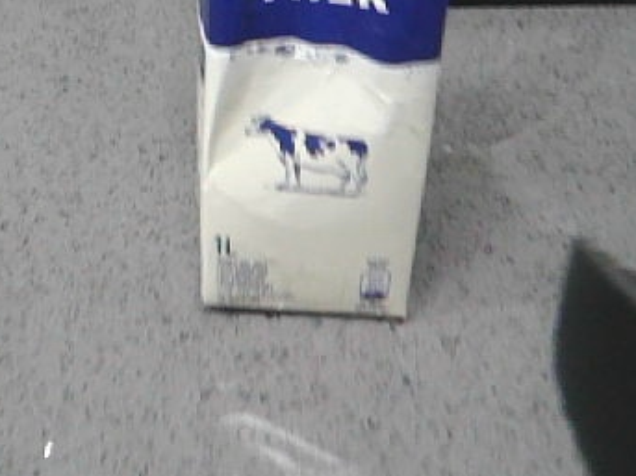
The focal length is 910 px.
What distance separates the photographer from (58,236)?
36.2 centimetres

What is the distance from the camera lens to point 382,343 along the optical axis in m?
0.329

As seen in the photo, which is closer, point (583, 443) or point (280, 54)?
point (583, 443)

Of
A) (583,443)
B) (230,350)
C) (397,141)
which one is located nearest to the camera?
(583,443)

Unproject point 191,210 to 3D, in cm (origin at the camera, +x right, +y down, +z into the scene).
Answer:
(-5.2, -1.1, 37.4)

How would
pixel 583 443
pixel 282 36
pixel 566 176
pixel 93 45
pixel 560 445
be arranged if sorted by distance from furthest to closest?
pixel 93 45
pixel 566 176
pixel 560 445
pixel 282 36
pixel 583 443

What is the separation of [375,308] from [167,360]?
7.5cm

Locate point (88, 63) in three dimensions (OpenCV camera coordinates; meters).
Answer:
(-0.116, -0.087, 0.447)

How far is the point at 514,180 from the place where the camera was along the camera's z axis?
39.4 centimetres

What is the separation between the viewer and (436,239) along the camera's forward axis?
1.201ft

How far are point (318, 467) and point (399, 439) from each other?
0.028 metres

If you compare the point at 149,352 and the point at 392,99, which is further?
the point at 149,352

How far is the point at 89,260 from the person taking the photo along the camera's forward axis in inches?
13.91

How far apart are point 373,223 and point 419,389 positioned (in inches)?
2.36

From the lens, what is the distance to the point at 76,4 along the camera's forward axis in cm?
48.8

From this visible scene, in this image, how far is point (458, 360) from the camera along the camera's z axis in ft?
1.066

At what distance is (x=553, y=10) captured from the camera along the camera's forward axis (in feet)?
1.623

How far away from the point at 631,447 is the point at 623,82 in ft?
1.257

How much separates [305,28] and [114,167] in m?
0.167

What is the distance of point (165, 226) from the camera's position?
0.368 meters

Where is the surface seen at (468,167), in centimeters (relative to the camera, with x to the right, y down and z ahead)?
(6.5, -3.1, 39.9)

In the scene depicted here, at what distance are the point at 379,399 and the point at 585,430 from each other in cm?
21.2

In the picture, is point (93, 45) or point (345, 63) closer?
point (345, 63)
